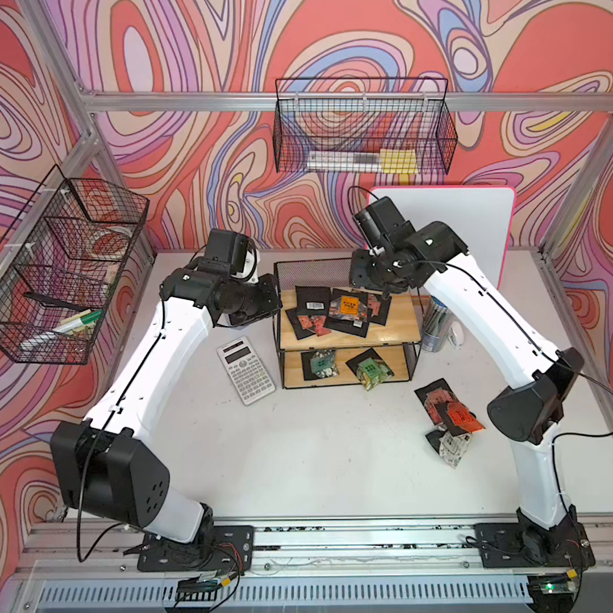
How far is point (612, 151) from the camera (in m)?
0.986
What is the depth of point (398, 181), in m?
1.099
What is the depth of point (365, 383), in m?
0.936
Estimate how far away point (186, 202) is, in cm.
113.4
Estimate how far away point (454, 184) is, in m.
1.111
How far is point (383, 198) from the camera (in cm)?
61.8
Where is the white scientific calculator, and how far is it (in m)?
(244, 367), 0.971 m
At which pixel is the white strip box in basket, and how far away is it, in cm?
(318, 163), 83.6 cm
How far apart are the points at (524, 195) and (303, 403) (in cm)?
80.1
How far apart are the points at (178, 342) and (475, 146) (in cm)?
86.1
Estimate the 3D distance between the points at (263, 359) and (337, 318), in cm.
25.0
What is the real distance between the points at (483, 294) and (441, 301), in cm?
5.8
